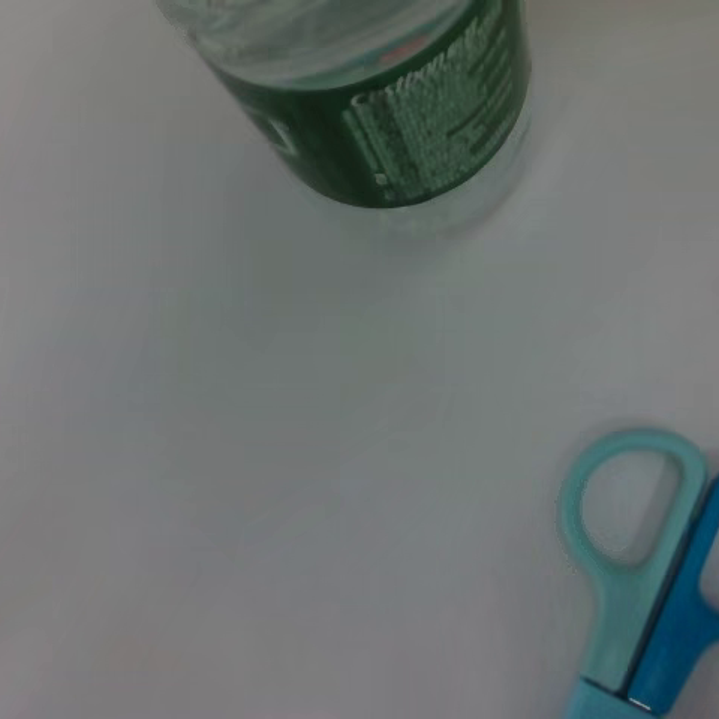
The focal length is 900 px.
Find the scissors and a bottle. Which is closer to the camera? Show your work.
Scissors: pixel (655, 628), depth ≈ 18.4 cm
Bottle: pixel (385, 101), depth ≈ 14.9 cm
Comparison: 14.9 < 18.4
Closer to the camera: bottle
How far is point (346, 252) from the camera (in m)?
0.224
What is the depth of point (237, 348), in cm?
22.6
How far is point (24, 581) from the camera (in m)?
0.228
